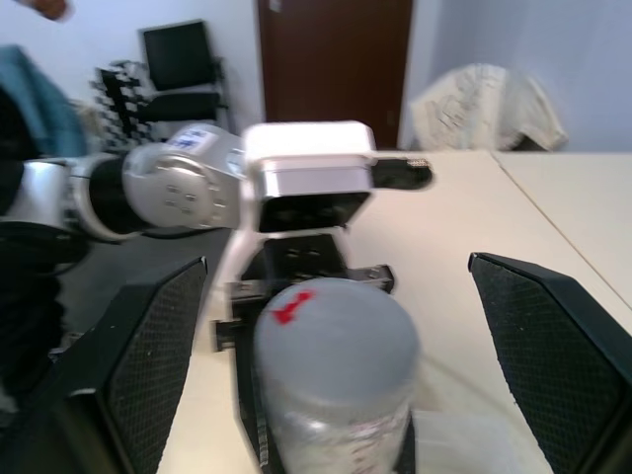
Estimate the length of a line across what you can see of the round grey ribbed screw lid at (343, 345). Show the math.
Actual size ~ 4.2 cm
Endpoints: (255, 345), (419, 345)
Size in the image = 419 - 255 = 164 px
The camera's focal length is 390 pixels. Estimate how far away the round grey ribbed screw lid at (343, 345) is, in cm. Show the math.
Distance = focal length * actual size / size in the image = 390 * 4.2 / 164 = 10.0 cm
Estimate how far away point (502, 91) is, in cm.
111.2
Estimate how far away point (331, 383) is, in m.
0.087
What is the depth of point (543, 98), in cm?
104.8
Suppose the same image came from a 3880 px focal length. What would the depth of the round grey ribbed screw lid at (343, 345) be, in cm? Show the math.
Distance = focal length * actual size / size in the image = 3880 * 4.2 / 164 = 99.4 cm
